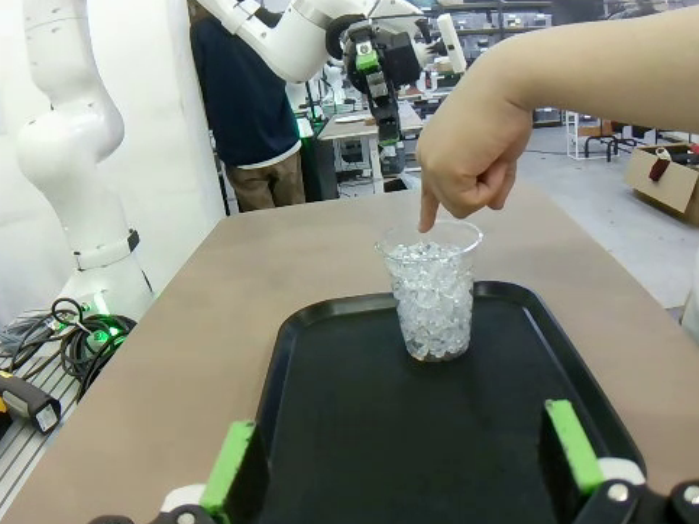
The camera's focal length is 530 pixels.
**Question:** What's the distance between the point at [26, 248] and the point at [9, 238] in centimetres?
**Answer:** 10.0cm

**Question:** From where this photo was taken, how far away is the point at [55, 70] in centimetres?
**Answer:** 68.4cm

**Question:** Work out how far the point at [540, 393] is from the camera's viewpoint. In centimetres, please.
**Answer:** 36.8cm

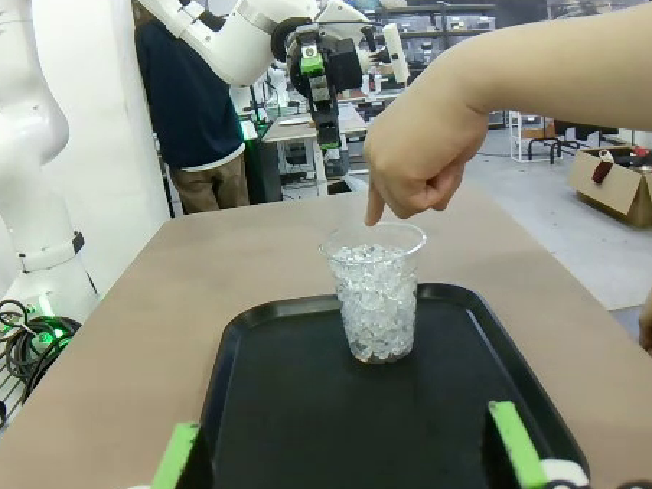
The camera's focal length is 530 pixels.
**Question:** What's the distance between the point at [649, 264] and the point at [270, 290] in centimetres?
**Answer:** 246.2cm

**Question:** From where this photo was taken, how far away is the point at [442, 69] in centimetres?
**Answer:** 31.6cm

**Question:** Work out how far the point at [520, 2] is from the camera's viewpoint. In centimetres, please.
**Answer:** 556.6cm

